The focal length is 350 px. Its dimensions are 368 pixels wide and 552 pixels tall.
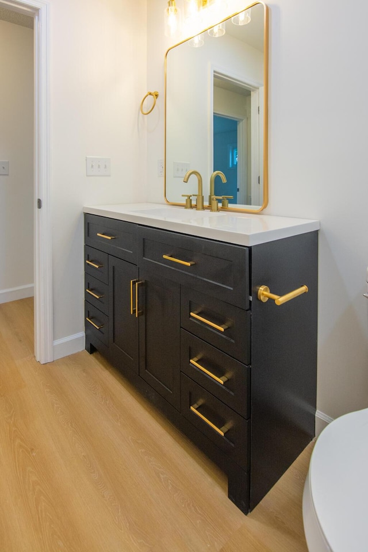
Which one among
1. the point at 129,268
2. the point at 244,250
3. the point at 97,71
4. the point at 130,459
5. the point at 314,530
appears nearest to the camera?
the point at 314,530

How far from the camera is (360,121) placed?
46.3 inches

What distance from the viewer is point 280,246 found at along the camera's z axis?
43.7 inches

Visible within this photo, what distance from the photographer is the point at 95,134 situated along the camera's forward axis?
2.07 metres

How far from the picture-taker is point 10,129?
290 centimetres

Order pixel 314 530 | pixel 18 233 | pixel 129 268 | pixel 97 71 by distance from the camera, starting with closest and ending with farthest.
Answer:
pixel 314 530 < pixel 129 268 < pixel 97 71 < pixel 18 233

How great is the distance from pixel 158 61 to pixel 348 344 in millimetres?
1924

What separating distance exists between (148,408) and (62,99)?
170 centimetres

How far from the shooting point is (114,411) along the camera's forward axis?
161 centimetres

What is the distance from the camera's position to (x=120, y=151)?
2207 mm

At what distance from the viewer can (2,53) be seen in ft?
9.06

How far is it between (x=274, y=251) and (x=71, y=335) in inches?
59.5

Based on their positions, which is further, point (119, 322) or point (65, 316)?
point (65, 316)

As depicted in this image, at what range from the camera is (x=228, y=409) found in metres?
1.12

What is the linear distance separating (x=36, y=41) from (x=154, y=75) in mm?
689

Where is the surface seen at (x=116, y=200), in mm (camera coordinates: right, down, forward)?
(-436, -485, 2236)

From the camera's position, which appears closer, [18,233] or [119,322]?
[119,322]

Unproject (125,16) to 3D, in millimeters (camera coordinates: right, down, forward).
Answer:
(-355, -1578, 2109)

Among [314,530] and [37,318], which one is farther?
[37,318]

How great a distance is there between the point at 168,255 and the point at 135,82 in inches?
58.0

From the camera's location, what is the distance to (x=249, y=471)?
108 centimetres

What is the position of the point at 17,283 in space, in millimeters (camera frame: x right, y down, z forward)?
(-1505, 65, 3131)

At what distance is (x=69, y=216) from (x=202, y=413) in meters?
1.37
